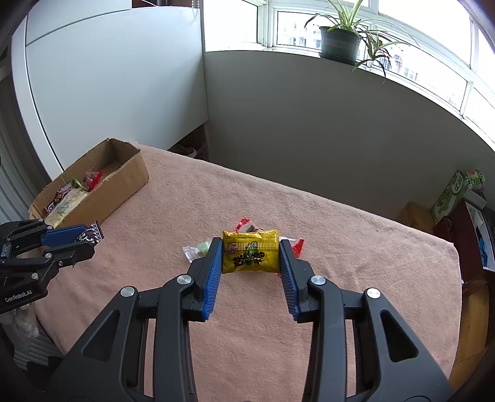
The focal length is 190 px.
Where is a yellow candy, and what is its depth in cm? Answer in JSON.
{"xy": [246, 251], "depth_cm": 11.1}
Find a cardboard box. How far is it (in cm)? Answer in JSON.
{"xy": [131, 180], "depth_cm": 28.1}
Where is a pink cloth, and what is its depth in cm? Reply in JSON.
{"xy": [250, 353], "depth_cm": 14.1}
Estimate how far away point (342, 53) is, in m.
0.42
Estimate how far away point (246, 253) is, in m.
0.11
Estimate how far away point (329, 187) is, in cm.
76.7
